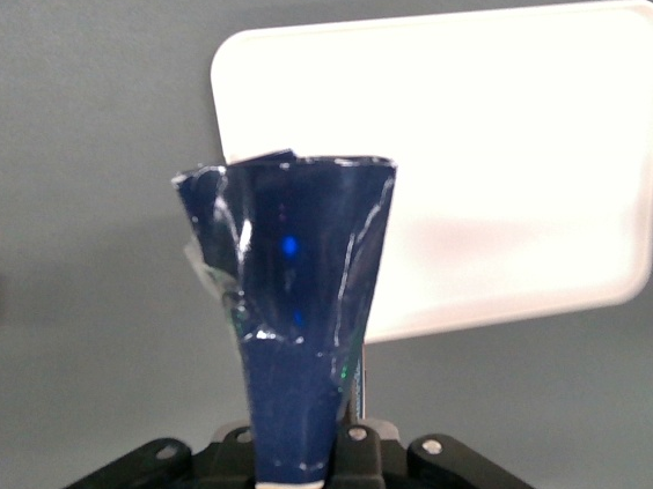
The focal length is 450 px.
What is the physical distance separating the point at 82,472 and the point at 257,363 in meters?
0.33

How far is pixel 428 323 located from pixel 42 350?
0.911 feet

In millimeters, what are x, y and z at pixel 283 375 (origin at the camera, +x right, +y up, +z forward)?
(-9, -29, 98)

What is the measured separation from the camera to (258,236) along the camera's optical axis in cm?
9.8

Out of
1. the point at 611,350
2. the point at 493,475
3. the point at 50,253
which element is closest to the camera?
the point at 493,475

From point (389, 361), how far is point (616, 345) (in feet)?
0.64

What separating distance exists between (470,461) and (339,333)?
1.66 inches

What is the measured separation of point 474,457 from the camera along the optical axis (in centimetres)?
10.3

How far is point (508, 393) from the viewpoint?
1.200ft

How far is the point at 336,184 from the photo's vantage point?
9.7cm

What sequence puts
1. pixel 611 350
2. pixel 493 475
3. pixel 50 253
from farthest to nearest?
pixel 611 350 > pixel 50 253 > pixel 493 475

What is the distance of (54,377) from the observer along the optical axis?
322 millimetres

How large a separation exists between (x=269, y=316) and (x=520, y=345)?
315 millimetres

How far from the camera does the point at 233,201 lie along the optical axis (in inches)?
3.90

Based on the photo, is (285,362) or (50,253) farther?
(50,253)

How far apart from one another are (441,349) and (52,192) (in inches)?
11.51

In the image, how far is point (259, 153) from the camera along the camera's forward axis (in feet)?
0.92

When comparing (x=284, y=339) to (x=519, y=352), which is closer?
(x=284, y=339)

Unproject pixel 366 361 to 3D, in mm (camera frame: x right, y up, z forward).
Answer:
(31, -89, 341)

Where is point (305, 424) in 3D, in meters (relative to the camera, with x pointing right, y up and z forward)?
(-0.005, -0.039, 0.097)

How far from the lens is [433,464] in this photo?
10.0 centimetres

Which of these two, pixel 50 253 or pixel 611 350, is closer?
pixel 50 253

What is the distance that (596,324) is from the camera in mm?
357
